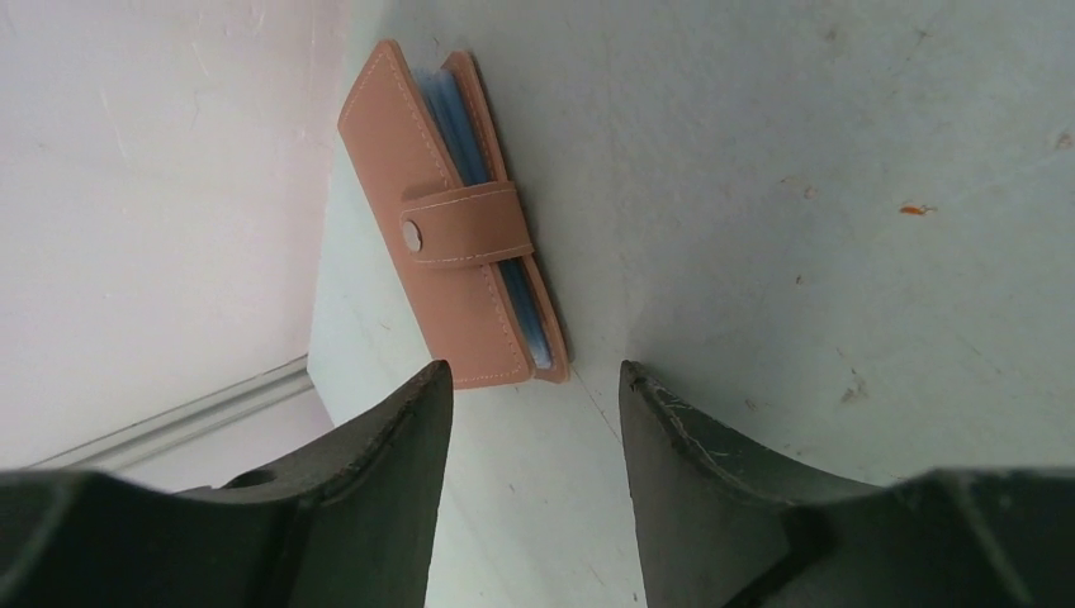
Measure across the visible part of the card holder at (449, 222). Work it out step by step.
Physical size ~ 10.1 cm
Edge pixels: (388, 40), (503, 383)
Size in pixels = sqrt((503 - 388)**2 + (383 - 40)**2) = 362 px
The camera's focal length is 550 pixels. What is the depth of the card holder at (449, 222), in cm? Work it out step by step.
Distance from the camera = focal length * physical size / size in pixels = 550 * 10.1 / 362 = 15.3 cm
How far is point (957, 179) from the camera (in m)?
0.074
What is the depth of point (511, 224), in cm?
15.3
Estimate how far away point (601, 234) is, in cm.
13.4
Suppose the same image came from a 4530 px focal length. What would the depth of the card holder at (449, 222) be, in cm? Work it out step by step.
Distance from the camera = focal length * physical size / size in pixels = 4530 * 10.1 / 362 = 126.4 cm
